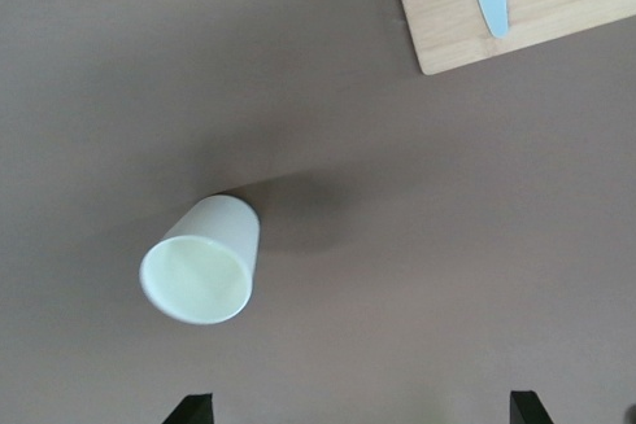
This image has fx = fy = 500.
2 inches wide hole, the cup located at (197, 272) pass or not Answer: No.
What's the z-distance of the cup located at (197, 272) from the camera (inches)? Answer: 15.7 inches.
